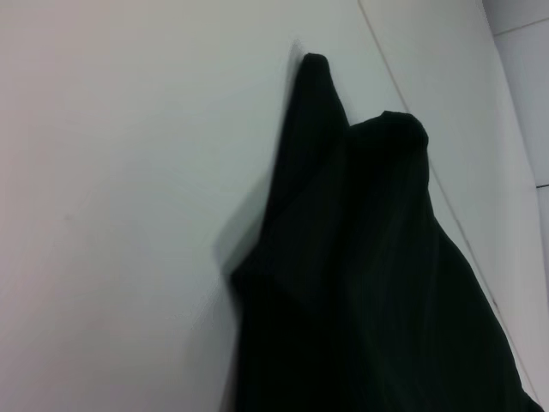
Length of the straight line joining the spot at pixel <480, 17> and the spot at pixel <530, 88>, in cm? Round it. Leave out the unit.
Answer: 23
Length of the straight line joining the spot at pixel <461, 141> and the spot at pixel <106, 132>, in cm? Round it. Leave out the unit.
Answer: 48
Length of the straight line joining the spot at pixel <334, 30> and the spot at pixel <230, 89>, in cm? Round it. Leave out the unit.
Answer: 13
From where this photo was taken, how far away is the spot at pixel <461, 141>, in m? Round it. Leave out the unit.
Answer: 0.55
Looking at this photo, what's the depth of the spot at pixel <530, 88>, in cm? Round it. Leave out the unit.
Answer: 98
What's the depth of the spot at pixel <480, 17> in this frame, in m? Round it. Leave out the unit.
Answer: 0.83
